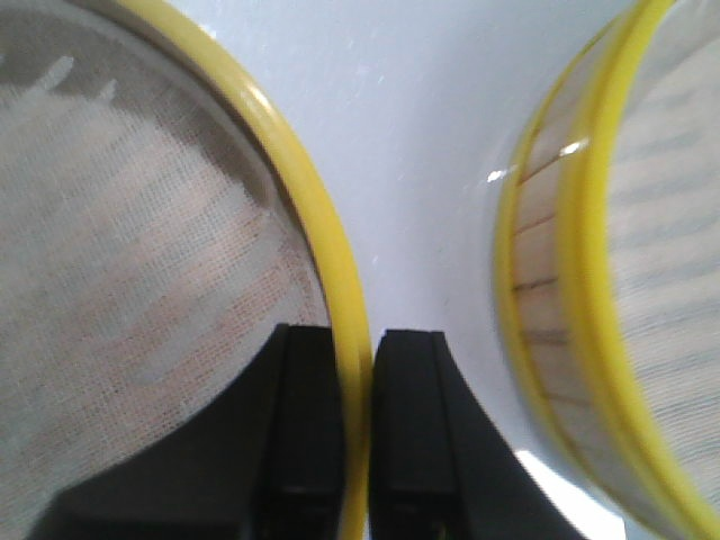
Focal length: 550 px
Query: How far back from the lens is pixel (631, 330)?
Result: 0.187m
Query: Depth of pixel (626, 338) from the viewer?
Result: 0.186m
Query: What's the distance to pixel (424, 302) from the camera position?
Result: 0.211m
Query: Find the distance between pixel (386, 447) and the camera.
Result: 0.079m
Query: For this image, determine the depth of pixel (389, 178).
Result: 0.217m
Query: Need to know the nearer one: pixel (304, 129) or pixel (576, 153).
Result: Pixel (576, 153)
